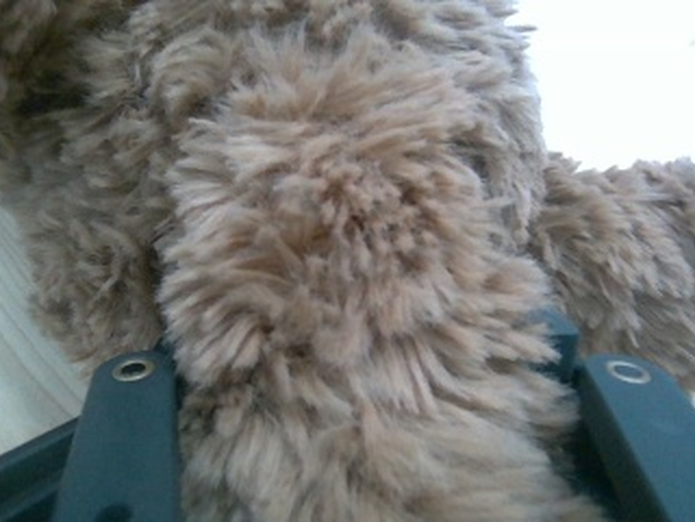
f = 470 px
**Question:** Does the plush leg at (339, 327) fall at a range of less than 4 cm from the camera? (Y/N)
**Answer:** N

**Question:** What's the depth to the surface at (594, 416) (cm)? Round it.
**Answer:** 7

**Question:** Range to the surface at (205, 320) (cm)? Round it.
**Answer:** 7

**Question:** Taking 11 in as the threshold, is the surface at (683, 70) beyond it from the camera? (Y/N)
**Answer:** Y

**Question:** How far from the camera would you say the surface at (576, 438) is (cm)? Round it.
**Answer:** 7

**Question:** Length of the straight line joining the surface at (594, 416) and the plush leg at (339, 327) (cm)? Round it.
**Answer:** 4

